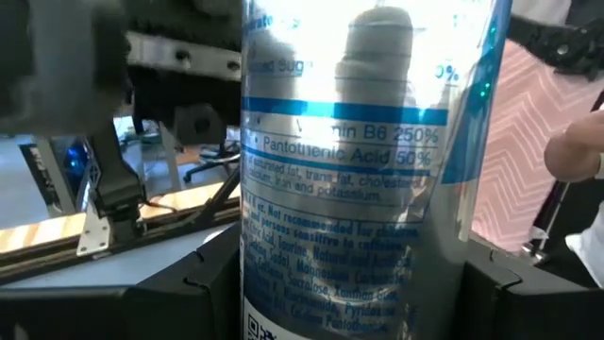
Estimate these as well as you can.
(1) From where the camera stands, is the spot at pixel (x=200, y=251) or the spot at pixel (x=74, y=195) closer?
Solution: spot at pixel (x=200, y=251)
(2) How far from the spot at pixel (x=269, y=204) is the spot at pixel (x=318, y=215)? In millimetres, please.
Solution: 11
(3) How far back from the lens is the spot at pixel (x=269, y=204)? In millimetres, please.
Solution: 64
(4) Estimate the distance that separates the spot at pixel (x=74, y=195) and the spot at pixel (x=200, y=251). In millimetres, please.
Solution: 2472
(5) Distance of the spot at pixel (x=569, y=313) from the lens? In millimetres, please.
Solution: 45
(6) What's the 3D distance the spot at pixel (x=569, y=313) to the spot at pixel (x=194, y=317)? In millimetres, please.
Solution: 59
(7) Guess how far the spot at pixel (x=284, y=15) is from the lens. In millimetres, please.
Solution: 57
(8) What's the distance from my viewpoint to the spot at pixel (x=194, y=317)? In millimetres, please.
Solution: 53
